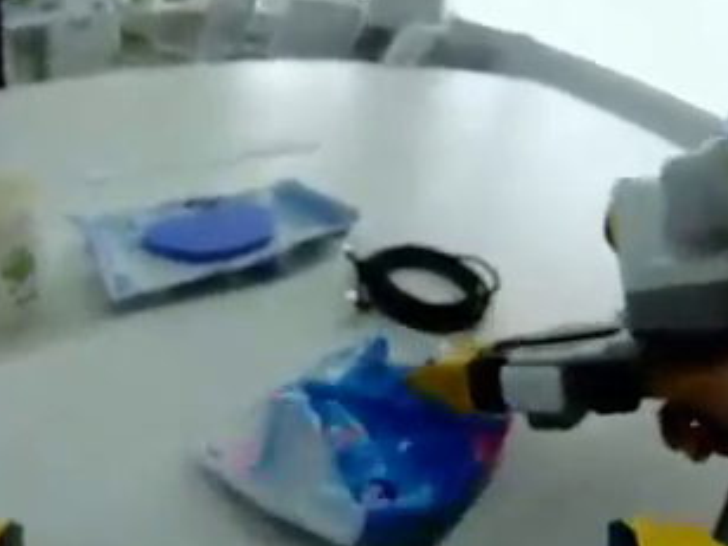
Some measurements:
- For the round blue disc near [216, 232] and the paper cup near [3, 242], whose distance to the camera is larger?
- the round blue disc
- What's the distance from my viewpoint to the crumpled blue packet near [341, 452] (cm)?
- 20.0 cm
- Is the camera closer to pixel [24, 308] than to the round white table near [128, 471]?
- no
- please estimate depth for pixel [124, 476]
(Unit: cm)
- 19.7 cm
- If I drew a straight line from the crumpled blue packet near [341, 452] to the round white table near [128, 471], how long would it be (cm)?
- 10.0 cm
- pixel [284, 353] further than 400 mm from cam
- no
